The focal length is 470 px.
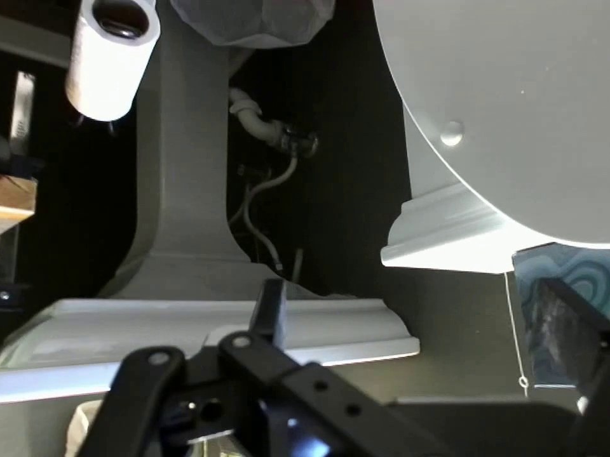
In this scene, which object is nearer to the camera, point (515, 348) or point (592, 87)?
point (592, 87)

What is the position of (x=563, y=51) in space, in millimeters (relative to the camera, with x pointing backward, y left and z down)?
(-370, -210, -144)

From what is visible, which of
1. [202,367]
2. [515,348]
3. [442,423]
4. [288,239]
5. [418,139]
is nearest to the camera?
[442,423]

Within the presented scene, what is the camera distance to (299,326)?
62.0 cm

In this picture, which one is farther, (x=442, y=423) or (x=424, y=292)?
(x=424, y=292)

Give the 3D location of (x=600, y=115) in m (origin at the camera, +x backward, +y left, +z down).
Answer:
(-0.331, -0.216, -0.082)

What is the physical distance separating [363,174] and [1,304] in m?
0.54

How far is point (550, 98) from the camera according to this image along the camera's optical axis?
36.8 cm

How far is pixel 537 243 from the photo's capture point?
0.43 m

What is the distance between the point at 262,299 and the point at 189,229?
0.75 m

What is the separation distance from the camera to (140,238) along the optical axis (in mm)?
865

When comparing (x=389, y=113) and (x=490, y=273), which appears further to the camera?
(x=389, y=113)

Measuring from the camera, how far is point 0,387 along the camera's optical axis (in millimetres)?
404

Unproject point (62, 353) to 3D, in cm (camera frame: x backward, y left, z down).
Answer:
(-45.3, 23.0, 11.9)

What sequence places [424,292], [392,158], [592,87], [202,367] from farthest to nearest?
1. [392,158]
2. [424,292]
3. [592,87]
4. [202,367]

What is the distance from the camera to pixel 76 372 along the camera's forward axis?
439 mm

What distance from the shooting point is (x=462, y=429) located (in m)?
0.09

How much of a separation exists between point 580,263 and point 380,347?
0.32 meters

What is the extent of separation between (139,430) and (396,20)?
478mm

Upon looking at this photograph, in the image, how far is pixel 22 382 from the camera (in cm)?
41.4

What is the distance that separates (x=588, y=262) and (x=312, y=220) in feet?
1.83

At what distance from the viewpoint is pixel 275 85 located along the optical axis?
1.06 metres

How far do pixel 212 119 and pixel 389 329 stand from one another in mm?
542
